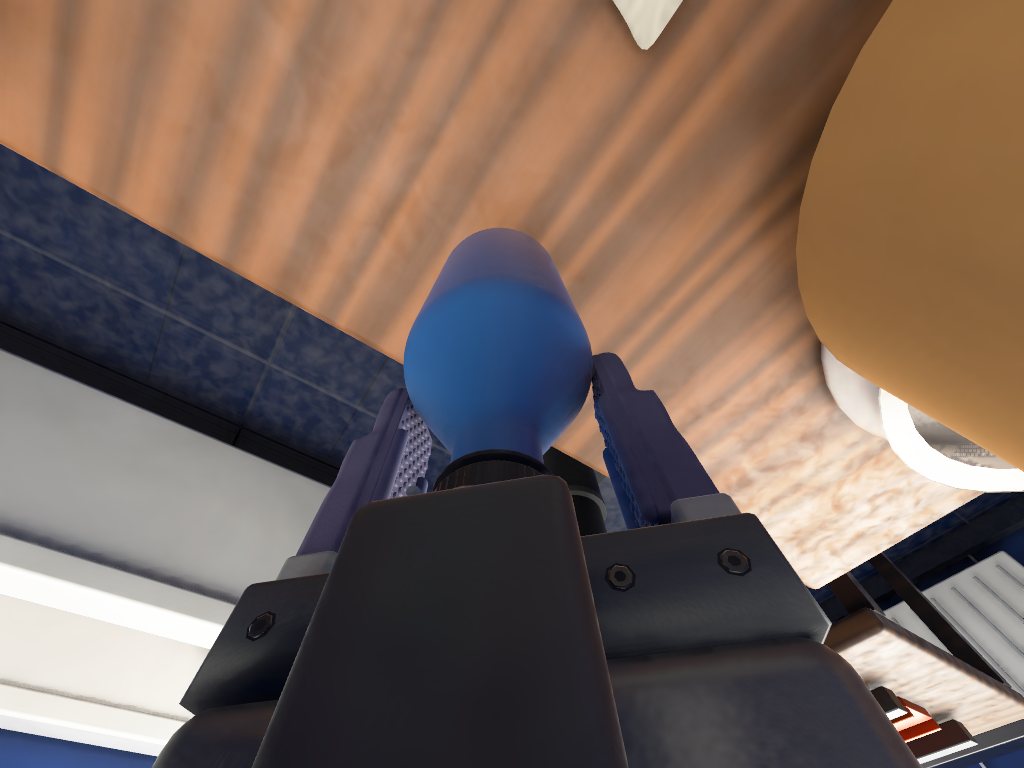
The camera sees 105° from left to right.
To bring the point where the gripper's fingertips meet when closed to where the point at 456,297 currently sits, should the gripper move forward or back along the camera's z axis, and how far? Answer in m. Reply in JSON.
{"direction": "back", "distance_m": 0.032}

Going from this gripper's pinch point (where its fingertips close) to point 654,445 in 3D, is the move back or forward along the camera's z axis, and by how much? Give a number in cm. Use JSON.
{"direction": "back", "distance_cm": 5.8}

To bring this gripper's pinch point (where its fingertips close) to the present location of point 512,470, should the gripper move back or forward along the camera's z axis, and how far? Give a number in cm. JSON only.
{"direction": "back", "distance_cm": 7.8}

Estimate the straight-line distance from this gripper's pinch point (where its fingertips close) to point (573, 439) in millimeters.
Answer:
267

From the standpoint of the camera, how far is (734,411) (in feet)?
1.307

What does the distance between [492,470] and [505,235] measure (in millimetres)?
150

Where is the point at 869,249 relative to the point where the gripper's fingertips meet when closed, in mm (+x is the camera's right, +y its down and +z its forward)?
(176, -72, 34)

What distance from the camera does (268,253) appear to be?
12.24 inches

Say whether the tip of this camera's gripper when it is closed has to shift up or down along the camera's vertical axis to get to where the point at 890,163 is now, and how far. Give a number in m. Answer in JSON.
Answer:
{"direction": "up", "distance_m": 0.104}

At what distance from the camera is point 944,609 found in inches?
61.93

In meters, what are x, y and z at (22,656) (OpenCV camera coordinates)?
(-1.341, 0.746, 1.084)

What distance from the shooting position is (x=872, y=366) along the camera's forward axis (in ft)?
0.764

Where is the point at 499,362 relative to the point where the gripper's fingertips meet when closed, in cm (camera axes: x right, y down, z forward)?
(-0.1, -1.3, -4.8)

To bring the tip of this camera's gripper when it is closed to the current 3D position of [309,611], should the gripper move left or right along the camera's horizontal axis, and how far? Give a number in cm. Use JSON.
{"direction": "left", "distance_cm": 3.3}

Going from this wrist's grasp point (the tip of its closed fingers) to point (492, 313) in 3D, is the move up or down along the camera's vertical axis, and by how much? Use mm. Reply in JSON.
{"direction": "up", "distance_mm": 28}

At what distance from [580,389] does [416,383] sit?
0.176 ft

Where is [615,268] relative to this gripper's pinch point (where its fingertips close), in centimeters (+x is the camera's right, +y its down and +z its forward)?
(8.7, -10.1, 16.5)

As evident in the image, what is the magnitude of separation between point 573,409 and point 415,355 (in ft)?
0.178

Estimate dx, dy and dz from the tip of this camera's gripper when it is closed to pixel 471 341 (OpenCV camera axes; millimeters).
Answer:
(-10, -19, -43)

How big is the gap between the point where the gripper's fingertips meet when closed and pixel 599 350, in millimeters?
221
